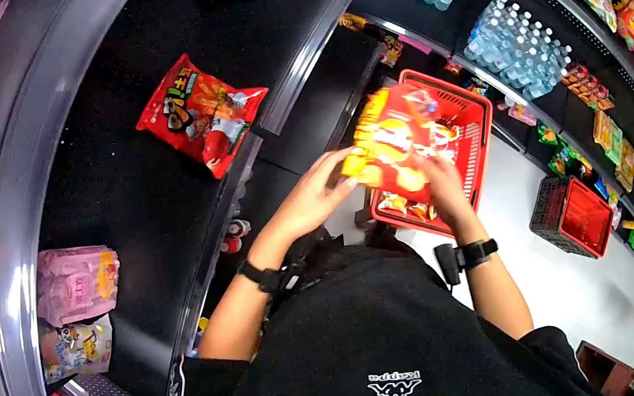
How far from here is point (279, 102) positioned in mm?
535

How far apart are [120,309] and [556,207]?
6.239 ft

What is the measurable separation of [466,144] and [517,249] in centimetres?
115.0

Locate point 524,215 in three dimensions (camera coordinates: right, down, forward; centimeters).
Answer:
(127.1, 6.4, 149.3)

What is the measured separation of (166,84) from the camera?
487 millimetres

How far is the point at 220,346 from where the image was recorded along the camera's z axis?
1.154 feet

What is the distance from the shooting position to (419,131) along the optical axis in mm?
467

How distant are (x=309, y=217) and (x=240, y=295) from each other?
14.5cm

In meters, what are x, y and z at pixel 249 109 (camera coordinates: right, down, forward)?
(-0.113, -0.150, 0.471)

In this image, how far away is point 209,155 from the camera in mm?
476

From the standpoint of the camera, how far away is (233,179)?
52.5cm

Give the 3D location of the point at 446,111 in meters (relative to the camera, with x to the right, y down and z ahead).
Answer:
(0.458, -0.324, 0.962)

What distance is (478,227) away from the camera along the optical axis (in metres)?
0.43

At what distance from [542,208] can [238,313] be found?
1738mm

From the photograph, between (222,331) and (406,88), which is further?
(406,88)

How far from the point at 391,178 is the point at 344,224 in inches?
38.98

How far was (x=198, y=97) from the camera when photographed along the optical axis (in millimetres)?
462

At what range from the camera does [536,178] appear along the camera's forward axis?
56.67 inches

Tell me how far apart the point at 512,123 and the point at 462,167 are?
7.627 feet
